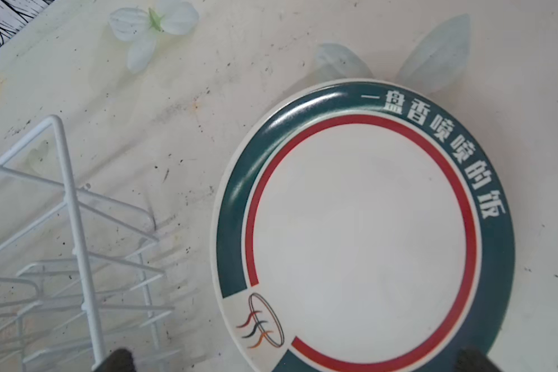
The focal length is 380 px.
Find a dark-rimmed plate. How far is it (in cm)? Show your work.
Pixel: (361, 247)
Edge pixels: (235, 152), (488, 350)
Size in pixels = sqrt((488 - 235)^2 + (350 - 152)^2) = 321 px
Actual size: about 18.0 cm
Distance = focal length * actual size / size in pixels = 380 * 18.0 / 321 = 21.3 cm
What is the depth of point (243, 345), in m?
0.231
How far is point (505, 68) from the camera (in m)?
0.221
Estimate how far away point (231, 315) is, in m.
0.240
